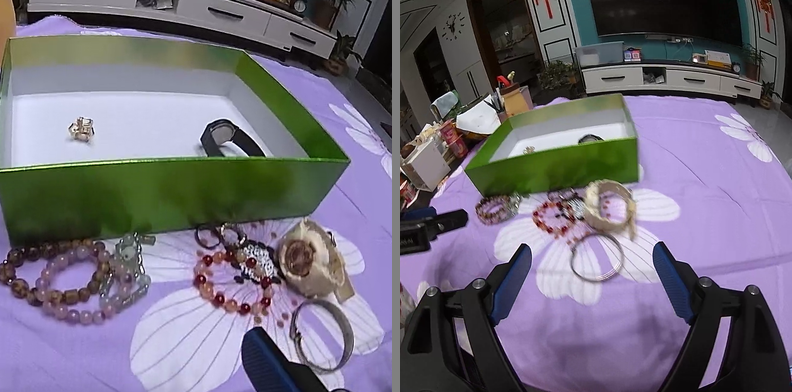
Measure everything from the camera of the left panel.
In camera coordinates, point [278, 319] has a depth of 22.4cm.
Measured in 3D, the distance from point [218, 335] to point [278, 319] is 5.2cm.
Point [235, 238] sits 26.3cm from the camera.
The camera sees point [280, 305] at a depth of 23.2cm.
